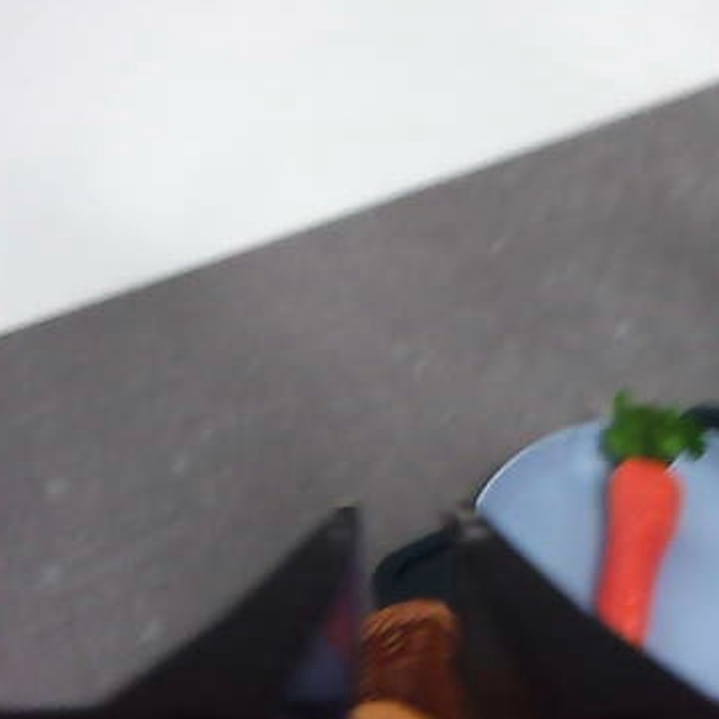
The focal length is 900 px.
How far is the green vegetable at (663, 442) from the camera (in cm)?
55.3
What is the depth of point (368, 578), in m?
0.537
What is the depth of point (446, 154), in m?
0.859
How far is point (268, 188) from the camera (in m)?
0.784
